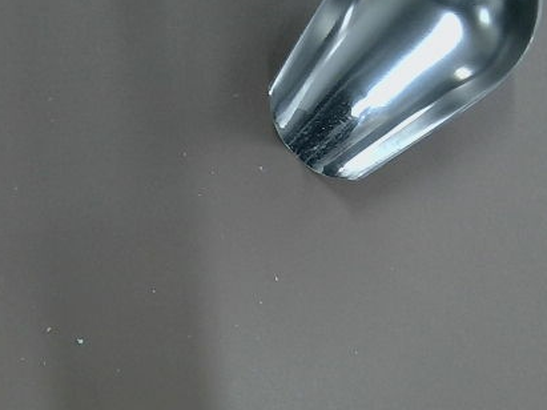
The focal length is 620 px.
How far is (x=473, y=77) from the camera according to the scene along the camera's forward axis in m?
0.32

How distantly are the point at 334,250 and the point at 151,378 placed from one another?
129mm

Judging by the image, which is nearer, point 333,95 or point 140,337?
point 333,95

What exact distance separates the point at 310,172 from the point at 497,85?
10.6 cm

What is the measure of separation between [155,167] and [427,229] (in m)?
0.16

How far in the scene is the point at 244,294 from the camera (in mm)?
349

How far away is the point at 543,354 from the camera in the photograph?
1.131 ft

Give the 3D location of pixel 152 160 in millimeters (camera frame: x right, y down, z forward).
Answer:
(-69, -25, 351)

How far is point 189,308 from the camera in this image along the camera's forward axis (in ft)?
1.15

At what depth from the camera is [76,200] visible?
35.2 cm

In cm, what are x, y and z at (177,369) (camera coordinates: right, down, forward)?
(-5.5, 9.5, 35.0)

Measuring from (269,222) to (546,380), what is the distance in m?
0.18

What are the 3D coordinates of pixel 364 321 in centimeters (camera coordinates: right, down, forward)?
(5.1, 6.6, 34.7)

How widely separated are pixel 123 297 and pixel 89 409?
0.07 m

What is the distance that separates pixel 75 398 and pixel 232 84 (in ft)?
0.67

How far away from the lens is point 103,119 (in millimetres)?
351

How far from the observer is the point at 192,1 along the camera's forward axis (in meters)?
0.35

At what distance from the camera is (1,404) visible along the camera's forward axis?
0.35 meters

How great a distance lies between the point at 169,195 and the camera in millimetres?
350

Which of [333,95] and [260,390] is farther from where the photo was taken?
[260,390]

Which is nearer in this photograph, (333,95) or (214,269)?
(333,95)
